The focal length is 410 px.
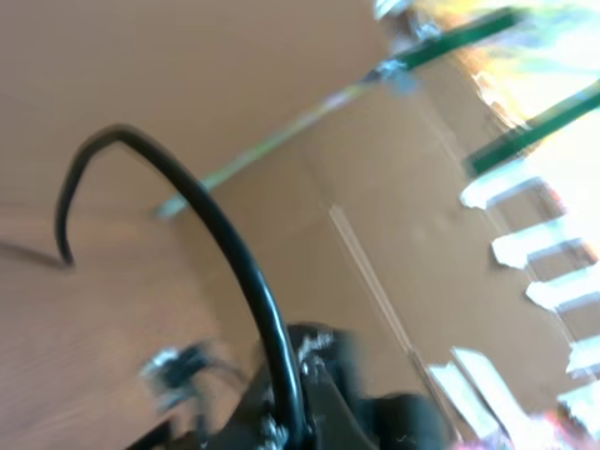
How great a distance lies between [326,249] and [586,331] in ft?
1.92

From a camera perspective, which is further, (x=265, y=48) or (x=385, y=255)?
(x=385, y=255)

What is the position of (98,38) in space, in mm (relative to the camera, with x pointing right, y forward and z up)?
(-253, 503, 234)

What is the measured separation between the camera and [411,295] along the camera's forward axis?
95.4cm

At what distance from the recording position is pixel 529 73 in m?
0.89

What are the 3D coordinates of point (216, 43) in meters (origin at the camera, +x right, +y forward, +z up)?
(-0.126, 0.611, 0.275)

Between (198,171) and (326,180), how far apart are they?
12.58 inches

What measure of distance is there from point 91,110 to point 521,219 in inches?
34.01

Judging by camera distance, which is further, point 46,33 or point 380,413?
point 46,33

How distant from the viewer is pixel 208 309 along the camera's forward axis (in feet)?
3.69

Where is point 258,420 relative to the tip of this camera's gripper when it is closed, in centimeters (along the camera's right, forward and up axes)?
(-0.5, -3.4, 0.4)

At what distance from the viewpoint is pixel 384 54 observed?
2.937 feet

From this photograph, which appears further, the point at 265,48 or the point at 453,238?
the point at 453,238

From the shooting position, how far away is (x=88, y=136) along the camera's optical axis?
0.66 metres

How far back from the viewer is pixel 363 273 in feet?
3.25

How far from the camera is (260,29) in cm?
62.8

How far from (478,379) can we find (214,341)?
2.129 feet

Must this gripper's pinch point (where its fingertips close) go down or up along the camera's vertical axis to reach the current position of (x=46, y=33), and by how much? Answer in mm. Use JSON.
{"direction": "up", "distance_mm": 256}

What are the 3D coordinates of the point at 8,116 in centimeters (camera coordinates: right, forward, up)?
(-39.6, 54.3, 14.7)

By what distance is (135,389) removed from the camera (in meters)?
0.79

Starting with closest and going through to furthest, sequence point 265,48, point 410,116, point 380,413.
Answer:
point 380,413 → point 265,48 → point 410,116

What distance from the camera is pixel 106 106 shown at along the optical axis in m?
0.62

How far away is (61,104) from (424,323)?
832mm

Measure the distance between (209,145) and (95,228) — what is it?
1.059 feet

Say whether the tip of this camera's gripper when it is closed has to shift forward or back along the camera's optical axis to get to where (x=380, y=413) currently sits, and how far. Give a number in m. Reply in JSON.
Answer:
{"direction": "forward", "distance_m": 0.218}

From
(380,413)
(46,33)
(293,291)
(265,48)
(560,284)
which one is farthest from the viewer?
(293,291)

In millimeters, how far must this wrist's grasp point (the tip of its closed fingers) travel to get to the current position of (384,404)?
260
